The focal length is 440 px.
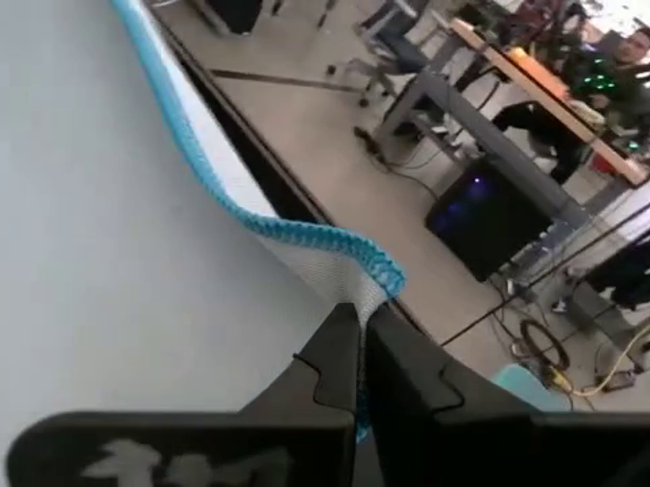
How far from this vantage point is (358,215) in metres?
2.173

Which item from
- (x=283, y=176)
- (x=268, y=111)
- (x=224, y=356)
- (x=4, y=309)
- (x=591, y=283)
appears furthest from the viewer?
(x=591, y=283)

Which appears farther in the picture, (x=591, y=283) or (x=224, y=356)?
(x=591, y=283)

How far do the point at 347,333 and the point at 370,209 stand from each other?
7.270ft

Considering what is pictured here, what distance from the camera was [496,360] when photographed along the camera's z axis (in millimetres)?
1991

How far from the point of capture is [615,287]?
2.777m

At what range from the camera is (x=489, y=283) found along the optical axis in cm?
243.1

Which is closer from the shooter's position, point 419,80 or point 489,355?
point 489,355

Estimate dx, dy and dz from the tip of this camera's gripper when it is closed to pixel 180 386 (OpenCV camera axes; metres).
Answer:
(-0.083, 0.055, 0.116)

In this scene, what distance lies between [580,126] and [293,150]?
1393 millimetres

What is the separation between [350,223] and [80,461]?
80.83 inches

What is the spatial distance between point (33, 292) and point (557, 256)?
289.0cm

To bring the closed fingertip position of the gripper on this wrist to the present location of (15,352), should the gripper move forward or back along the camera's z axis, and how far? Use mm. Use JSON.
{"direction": "forward", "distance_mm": 84}

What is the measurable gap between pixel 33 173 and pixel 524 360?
224.8cm

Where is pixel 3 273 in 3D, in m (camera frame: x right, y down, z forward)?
(-0.160, 0.015, 0.213)

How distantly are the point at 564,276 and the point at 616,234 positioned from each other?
0.405 m

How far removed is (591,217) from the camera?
7.392ft

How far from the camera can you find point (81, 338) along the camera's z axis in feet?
0.700

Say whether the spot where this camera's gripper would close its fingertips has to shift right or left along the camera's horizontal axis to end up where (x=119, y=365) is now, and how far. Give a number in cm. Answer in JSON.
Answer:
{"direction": "left", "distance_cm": 11.0}

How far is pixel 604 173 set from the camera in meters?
2.367

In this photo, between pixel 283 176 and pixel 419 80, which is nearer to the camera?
pixel 283 176

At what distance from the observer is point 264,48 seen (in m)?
2.852

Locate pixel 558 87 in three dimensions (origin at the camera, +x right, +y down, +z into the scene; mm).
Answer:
(1225, -822, 2326)

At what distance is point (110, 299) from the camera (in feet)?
0.774

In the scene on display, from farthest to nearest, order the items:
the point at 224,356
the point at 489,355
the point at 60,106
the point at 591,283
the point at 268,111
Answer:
the point at 591,283 > the point at 268,111 > the point at 489,355 > the point at 60,106 > the point at 224,356

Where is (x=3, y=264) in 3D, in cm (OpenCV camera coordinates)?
(-16.2, 1.1, 21.6)

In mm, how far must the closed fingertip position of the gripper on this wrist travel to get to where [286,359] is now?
177
